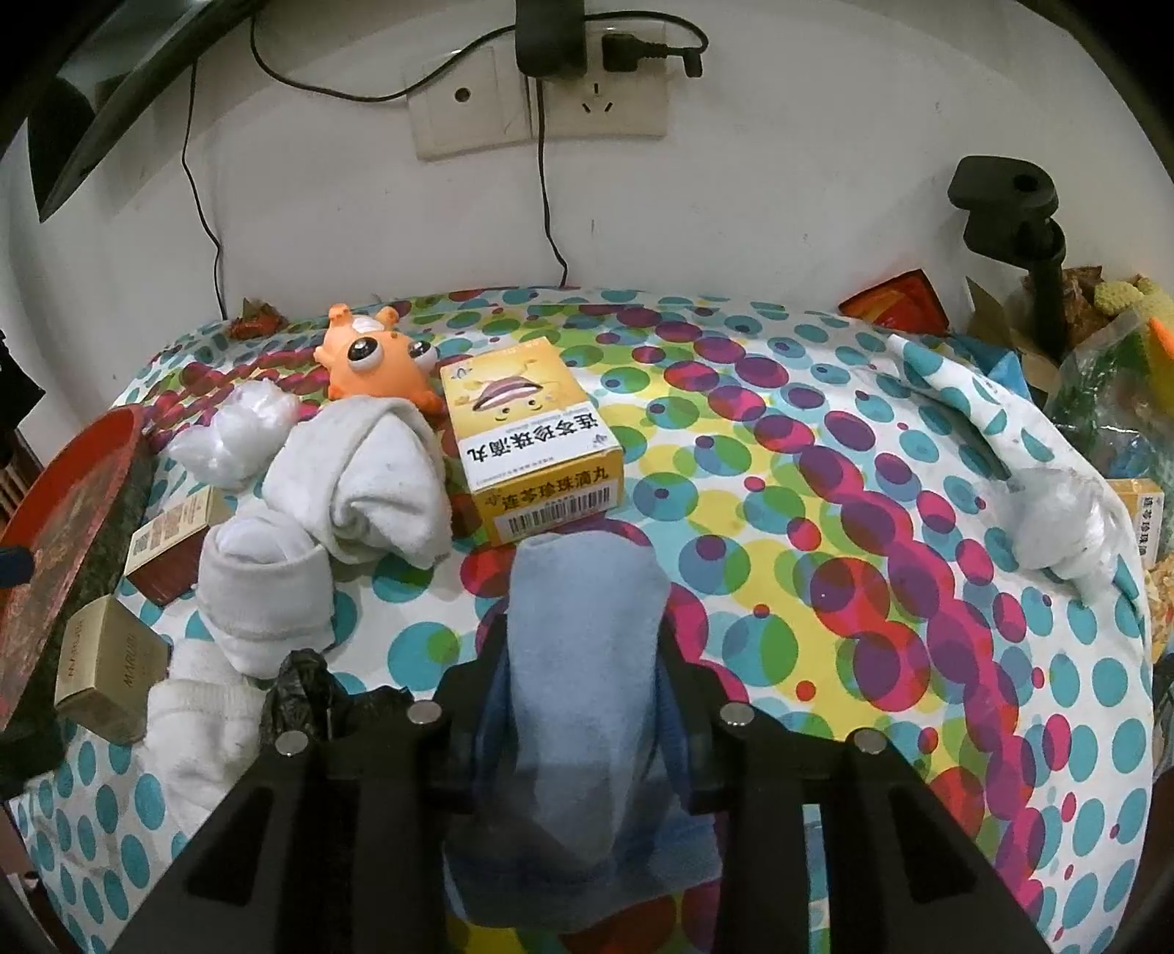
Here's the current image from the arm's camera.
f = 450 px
Give your best guess for how wide the yellow box at (540,455) is. Measure in inches. Answer: 2in
Tell me the distance from the viewpoint to the light blue sock. Measure in inches. Answer: 3in
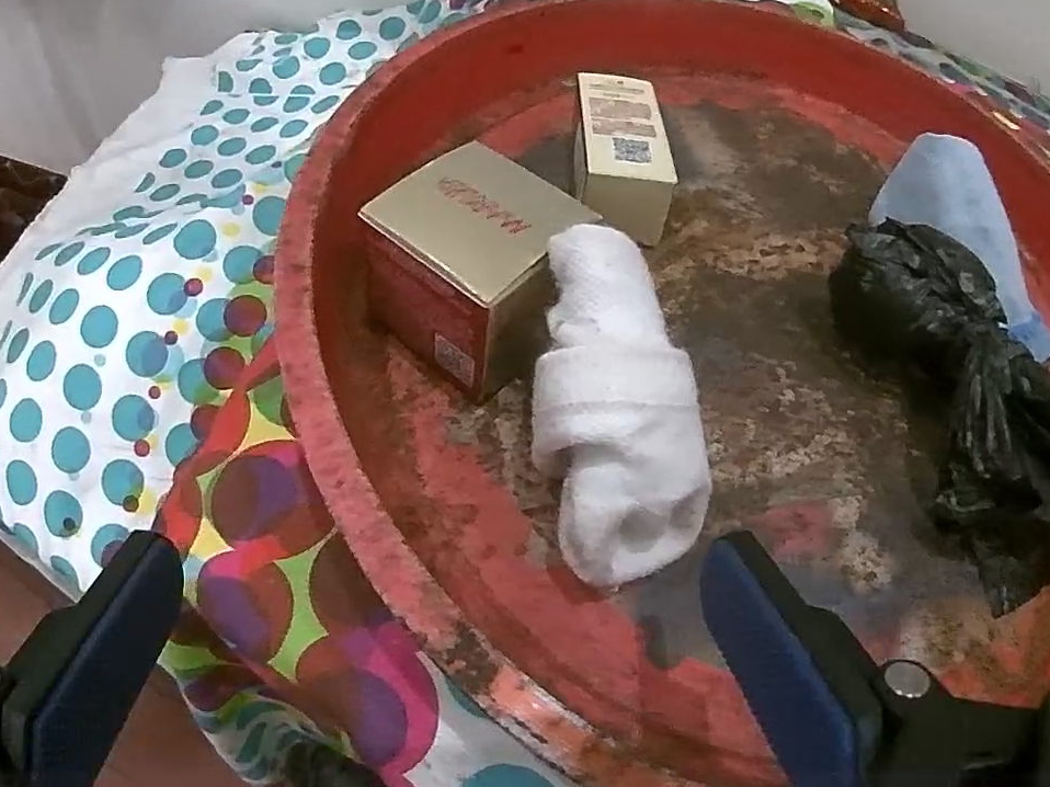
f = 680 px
Tell me the distance from the viewpoint to the white towel at (617,399). Measure in inches. Answer: 5in
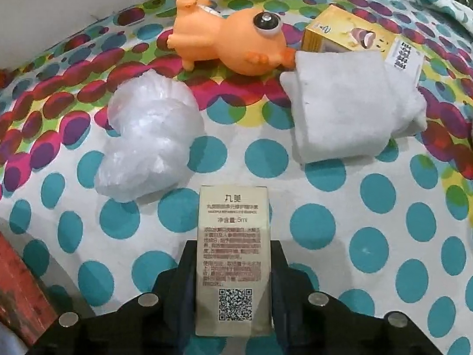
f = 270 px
Tell me the distance from the viewpoint to the slim beige box. Measure in inches. Answer: 4in
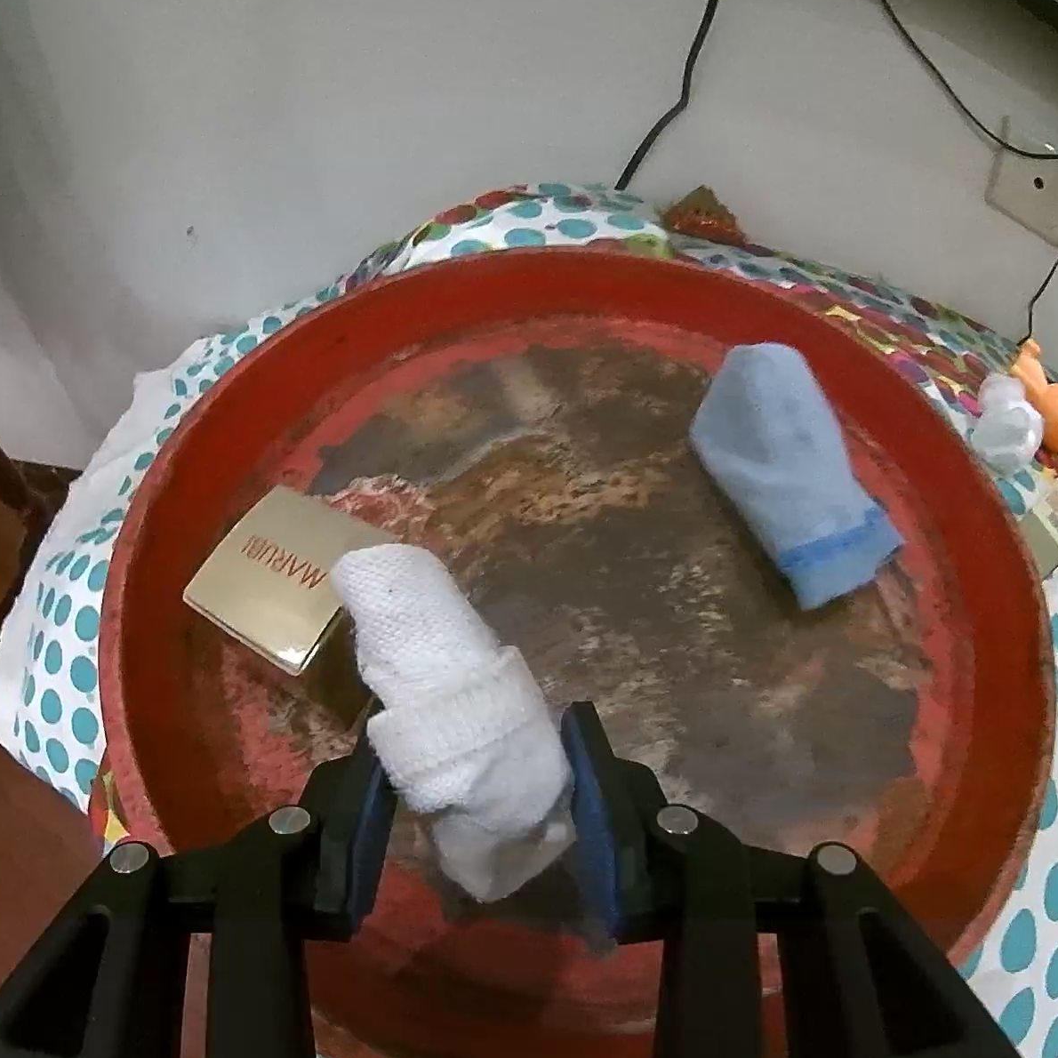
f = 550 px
Tell me the distance from the viewpoint to the round red tray. Measure in inches. Answer: 9in
